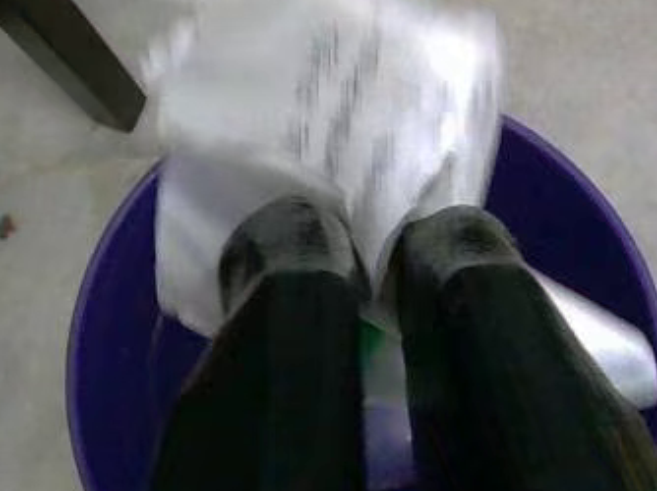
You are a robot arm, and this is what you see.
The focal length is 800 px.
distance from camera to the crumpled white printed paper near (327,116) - 10.6 centimeters
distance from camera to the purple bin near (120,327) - 40.0 centimeters
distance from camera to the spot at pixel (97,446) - 36.2 centimeters
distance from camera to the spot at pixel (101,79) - 62.1 centimeters
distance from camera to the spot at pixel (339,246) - 8.3 centimeters
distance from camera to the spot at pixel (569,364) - 6.6 centimeters
